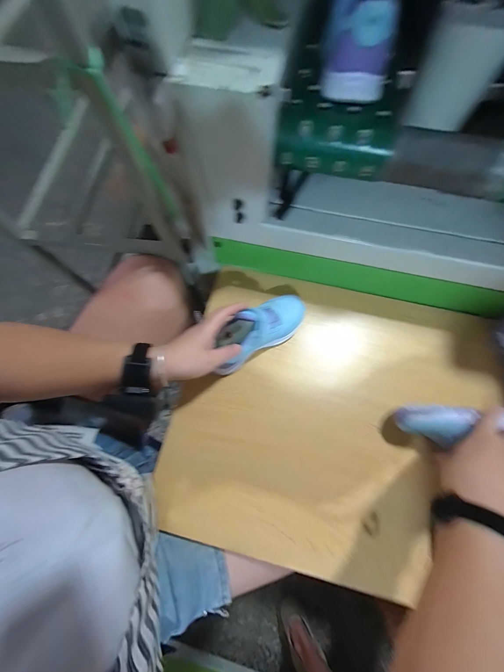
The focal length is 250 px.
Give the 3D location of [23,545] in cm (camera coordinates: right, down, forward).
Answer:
(-15.9, 14.6, 17.2)

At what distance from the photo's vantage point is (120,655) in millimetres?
161

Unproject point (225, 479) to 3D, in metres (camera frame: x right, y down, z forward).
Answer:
(-0.043, 0.230, 0.395)

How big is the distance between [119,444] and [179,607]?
241 millimetres

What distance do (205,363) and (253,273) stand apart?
0.25 metres

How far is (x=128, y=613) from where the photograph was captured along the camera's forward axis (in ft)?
0.59

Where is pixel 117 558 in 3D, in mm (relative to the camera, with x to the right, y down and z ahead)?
(-110, 181, 201)

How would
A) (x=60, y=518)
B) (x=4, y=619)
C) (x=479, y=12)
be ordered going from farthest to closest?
(x=479, y=12) → (x=60, y=518) → (x=4, y=619)

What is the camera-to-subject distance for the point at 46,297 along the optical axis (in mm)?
1477

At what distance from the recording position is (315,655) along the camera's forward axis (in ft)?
2.42

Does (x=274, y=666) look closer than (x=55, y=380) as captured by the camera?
No

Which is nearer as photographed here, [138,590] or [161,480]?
[138,590]

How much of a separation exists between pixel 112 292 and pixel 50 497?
30.1 centimetres

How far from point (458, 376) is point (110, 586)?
1.774 feet

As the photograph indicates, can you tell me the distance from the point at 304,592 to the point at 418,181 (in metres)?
1.32

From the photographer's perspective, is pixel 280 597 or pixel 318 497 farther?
pixel 280 597

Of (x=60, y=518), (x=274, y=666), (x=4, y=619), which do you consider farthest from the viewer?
(x=274, y=666)

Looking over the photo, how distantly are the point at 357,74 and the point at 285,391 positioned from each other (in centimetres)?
42.7

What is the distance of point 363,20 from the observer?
236mm

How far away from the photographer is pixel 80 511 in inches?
7.99

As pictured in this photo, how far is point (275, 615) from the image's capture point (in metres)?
0.92

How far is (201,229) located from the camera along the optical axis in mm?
423

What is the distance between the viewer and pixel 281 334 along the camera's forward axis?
43.1 cm
